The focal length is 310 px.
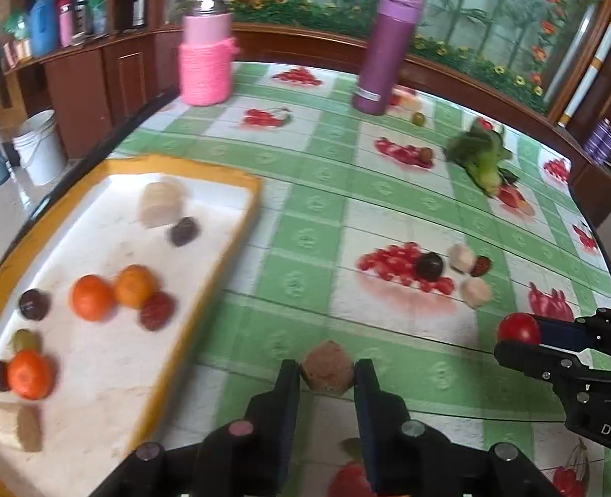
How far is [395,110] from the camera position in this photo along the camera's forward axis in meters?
0.510

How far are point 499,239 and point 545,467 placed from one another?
26.3 centimetres

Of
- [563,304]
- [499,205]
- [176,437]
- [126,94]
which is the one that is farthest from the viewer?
[126,94]

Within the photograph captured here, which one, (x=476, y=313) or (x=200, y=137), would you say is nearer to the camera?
(x=476, y=313)

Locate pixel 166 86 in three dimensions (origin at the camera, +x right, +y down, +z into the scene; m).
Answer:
(-0.651, -0.773, 1.205)

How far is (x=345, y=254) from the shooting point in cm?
26.7

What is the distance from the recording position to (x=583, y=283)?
31.3 cm

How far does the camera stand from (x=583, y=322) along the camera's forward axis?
5.23 inches

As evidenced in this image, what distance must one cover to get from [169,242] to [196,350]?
101 millimetres

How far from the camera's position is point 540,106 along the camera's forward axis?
1.009 metres

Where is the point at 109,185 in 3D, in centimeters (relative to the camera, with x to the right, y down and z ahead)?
(-21.0, -7.3, 28.2)

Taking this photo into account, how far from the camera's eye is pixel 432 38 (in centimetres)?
97.3

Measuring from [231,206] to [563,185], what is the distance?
0.673 meters

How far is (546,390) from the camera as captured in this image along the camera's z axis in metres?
0.204

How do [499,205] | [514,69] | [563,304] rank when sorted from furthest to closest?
[514,69] > [499,205] > [563,304]

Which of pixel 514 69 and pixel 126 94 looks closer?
pixel 514 69

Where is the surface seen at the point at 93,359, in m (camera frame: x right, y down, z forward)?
(-0.153, 0.072, 0.173)

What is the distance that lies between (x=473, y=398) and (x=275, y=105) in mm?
454

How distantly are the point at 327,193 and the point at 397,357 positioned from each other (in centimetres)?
17.9

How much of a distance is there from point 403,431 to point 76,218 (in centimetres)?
32.3

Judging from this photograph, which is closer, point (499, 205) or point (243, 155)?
point (243, 155)

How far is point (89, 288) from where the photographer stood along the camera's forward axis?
0.585 ft

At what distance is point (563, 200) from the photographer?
0.460 meters
